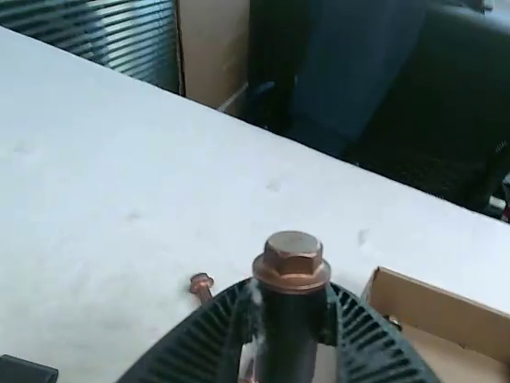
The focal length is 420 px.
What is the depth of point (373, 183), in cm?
50.4
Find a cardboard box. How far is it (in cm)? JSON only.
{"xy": [498, 362], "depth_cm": 34.7}
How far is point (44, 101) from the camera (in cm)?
48.6
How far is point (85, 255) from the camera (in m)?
0.34
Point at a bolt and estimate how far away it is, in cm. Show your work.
Position in the image: (200, 281)
Opposite edges: (195, 294), (211, 277)
Span in pixels = √((211 − 195)² + (294 − 277)²) = 23 px
Real span ≈ 1.7 cm
Distance from the camera = focal length × real span ÷ span in pixels = 420 × 1.7 ÷ 23 = 31.0 cm
